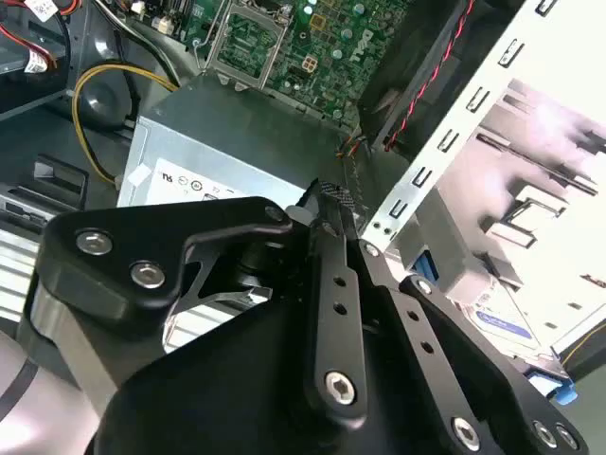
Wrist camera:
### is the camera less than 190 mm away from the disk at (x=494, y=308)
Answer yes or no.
No.

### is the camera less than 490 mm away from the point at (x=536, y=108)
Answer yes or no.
Yes.

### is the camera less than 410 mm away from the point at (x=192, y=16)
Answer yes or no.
Yes.

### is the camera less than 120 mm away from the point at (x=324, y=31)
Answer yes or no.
No.

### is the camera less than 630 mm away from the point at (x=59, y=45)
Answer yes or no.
Yes.

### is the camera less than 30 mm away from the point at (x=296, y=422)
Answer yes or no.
No.

